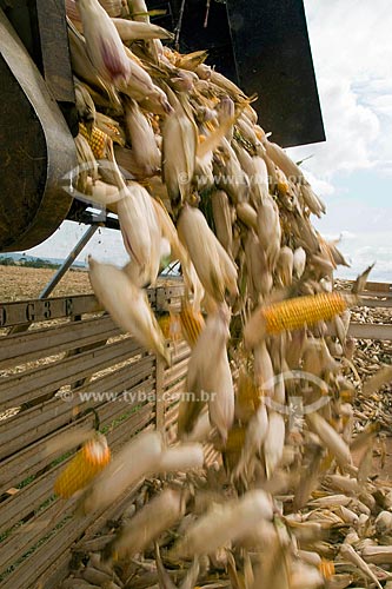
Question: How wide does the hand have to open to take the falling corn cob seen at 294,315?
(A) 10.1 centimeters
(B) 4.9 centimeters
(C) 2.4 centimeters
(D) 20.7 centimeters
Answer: B

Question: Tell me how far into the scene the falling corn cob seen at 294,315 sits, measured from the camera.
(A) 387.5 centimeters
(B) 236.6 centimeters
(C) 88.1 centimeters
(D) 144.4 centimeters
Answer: D

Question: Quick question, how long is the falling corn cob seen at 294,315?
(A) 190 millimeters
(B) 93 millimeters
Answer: A

